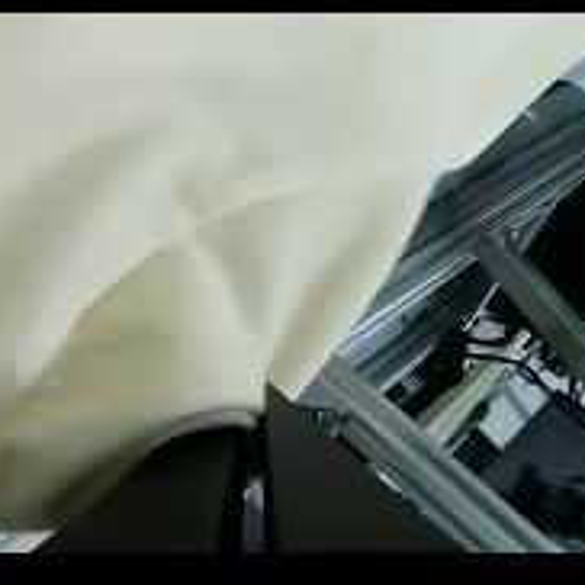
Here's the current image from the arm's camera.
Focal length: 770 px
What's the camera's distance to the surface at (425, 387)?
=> 682 mm
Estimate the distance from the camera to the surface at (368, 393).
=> 346 mm
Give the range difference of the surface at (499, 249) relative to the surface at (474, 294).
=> -136 mm
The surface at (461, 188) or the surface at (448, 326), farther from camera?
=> the surface at (448, 326)
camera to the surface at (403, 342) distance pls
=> 577 mm
